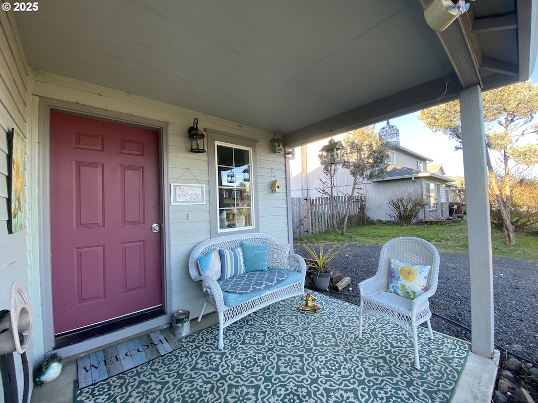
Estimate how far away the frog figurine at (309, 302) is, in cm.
278.9
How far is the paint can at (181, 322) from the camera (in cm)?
230.9
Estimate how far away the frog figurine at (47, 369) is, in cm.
173.8
